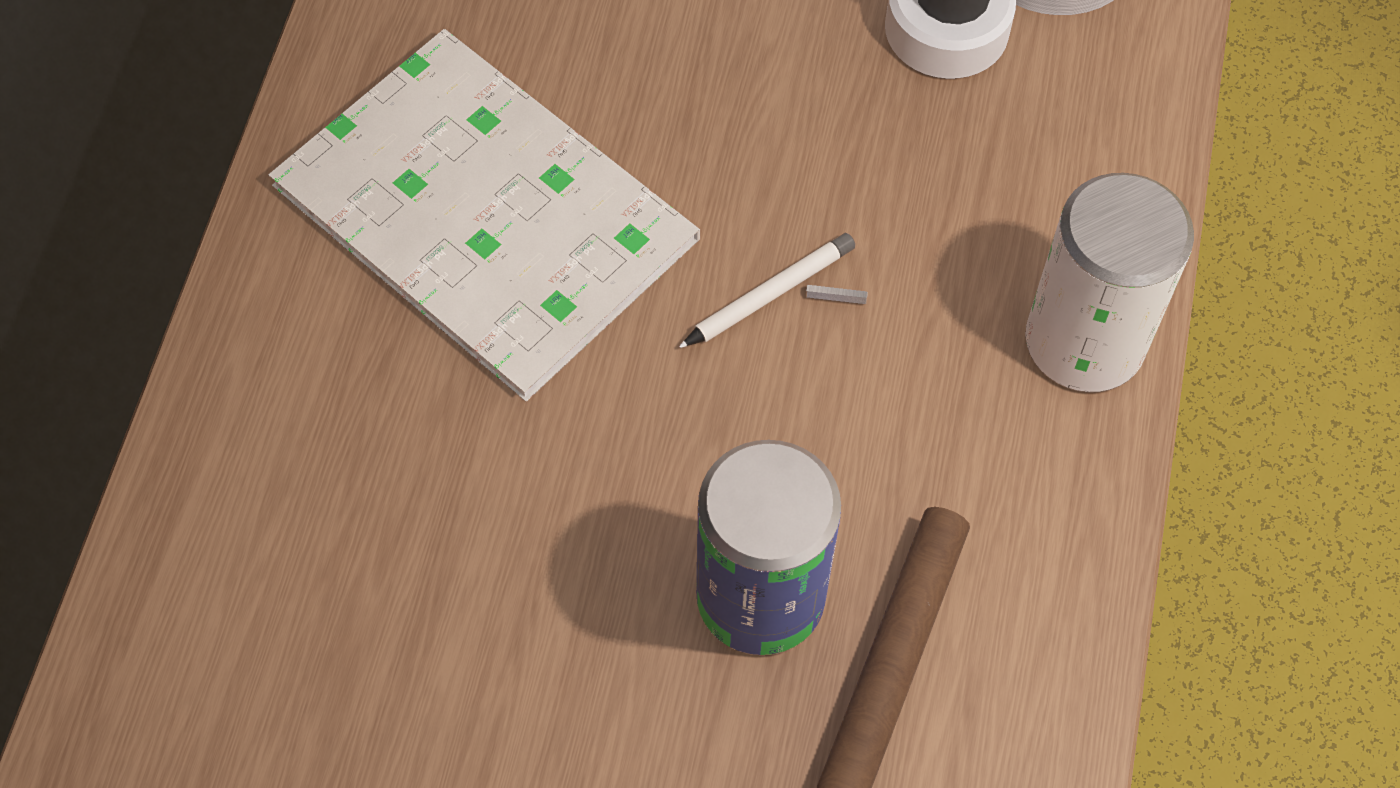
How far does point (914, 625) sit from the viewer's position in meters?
1.005

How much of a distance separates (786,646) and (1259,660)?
31.63 inches

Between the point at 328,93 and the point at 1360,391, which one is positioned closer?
the point at 328,93

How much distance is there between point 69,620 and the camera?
1.029m

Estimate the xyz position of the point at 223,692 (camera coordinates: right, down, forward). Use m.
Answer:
(-0.238, 0.149, 1.013)

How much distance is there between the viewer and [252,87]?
1681 mm

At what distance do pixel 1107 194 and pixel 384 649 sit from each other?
42.8 centimetres

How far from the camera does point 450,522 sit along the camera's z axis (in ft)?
3.462

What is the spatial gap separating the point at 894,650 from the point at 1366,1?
4.130 feet

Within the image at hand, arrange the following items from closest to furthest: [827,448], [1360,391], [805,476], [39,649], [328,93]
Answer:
[805,476], [827,448], [328,93], [39,649], [1360,391]

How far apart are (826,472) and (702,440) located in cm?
15.2

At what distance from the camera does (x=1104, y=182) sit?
1.009m

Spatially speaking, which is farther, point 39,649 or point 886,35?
point 39,649

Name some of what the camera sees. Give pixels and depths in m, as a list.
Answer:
- pen (770, 290): 1.108 m

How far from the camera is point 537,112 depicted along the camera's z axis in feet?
3.798

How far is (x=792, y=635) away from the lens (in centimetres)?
100.3

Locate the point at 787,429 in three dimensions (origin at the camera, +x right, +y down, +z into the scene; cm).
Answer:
(4.7, 1.9, 108.1)

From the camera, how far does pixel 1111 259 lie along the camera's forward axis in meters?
0.989
